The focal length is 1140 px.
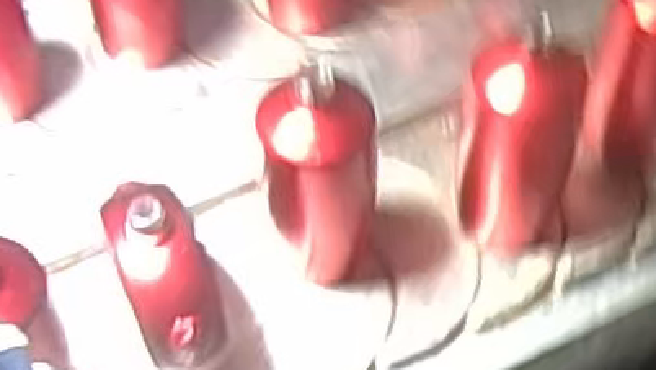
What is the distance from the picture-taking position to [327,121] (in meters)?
0.722

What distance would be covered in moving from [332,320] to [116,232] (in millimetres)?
187

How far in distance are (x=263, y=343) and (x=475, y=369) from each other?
15.1 cm

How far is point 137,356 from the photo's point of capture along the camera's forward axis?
828 mm

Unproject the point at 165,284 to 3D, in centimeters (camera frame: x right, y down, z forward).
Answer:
(-10.4, 6.4, 72.8)

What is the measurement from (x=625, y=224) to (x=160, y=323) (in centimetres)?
36.2

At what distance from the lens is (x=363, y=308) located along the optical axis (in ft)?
2.755

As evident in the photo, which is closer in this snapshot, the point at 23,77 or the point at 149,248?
the point at 149,248

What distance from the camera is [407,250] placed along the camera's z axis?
85.8 centimetres

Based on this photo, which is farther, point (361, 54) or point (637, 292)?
point (361, 54)

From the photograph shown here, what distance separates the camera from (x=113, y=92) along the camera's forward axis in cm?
94.8

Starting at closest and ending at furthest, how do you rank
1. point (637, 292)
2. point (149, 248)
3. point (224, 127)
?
point (149, 248) → point (637, 292) → point (224, 127)

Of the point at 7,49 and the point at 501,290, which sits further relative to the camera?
the point at 7,49

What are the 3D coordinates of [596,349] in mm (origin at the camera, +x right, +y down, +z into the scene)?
(199, 122, 843)

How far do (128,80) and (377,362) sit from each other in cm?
33.0

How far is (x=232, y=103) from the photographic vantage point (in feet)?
3.101

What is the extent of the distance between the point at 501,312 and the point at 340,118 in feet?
0.671

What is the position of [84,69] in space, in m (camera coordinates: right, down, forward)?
(-0.206, -0.098, 0.957)

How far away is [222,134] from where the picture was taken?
36.48 inches

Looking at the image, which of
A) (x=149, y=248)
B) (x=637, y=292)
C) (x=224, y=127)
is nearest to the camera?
(x=149, y=248)

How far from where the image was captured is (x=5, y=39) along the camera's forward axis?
36.65 inches

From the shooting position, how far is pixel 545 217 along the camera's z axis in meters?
0.831

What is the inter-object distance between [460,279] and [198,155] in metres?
0.235
